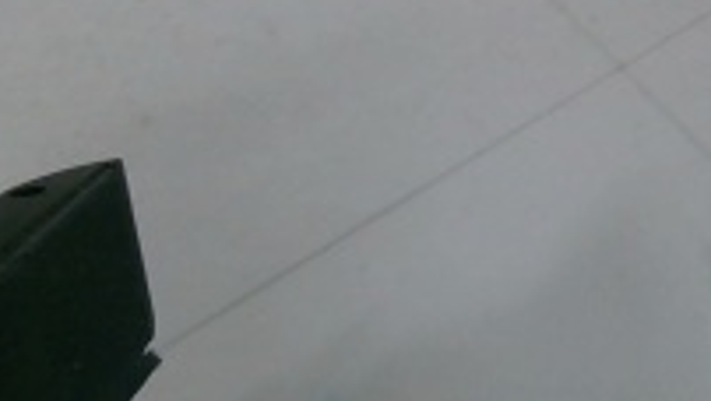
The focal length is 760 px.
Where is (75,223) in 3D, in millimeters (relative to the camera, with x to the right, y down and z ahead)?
(-26, 2, 76)

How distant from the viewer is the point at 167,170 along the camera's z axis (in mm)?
149

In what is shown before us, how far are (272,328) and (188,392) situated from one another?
17mm

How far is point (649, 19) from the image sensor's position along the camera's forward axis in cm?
17.5

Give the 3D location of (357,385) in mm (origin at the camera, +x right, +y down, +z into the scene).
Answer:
(1, 31, 129)

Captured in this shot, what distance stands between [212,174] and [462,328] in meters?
0.06

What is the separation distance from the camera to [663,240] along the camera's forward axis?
145mm

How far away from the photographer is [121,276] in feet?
0.27

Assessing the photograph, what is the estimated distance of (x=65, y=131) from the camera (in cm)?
15.3

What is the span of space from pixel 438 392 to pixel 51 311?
0.07 m

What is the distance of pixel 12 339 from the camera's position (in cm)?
6.8

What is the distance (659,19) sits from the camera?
0.17 meters

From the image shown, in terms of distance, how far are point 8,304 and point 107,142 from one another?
0.290 ft

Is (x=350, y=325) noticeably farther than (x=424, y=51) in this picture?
No

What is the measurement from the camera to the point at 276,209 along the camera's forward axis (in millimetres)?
146

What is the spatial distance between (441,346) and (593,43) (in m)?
0.08

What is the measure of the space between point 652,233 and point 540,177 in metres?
0.03

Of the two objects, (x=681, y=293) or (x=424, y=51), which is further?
(x=424, y=51)

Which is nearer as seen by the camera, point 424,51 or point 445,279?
point 445,279

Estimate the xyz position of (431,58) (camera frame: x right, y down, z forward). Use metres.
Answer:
(0.017, -0.031, 0.166)

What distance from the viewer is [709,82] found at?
0.546 ft
